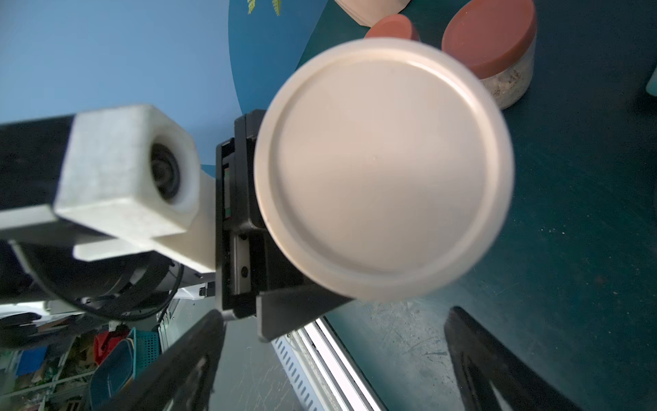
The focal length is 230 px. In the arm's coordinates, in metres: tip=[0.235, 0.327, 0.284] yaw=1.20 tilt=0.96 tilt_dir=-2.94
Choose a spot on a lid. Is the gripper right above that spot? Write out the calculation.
Lid: at (383, 167)
Going straight down, the gripper lands at: (456, 286)
Error right in the image ≈ 0.039 m, ignoring height (the point only appears left of the landing spot because of the viewpoint)
Error up in the image ≈ 0.045 m
Image right, in the arm's axes = (cos(yaw), sin(yaw)) = (cos(1.20), sin(1.20)) = (0.362, 0.932)
Image up, in the arm's axes = (-sin(yaw), cos(yaw)) = (-0.932, 0.362)
Move = error right * image right + error up * image up = 0.039 * (0.362, 0.932) + 0.045 * (-0.932, 0.362) = (-0.028, 0.053) m
Goal = tip + move = (0.235, 0.327) + (-0.028, 0.053) = (0.207, 0.380) m
Distance to move = sqrt((-0.028)^2 + 0.053^2) = 0.060 m
Lined up (within 0.02 m)? 0.060 >= 0.02, so no
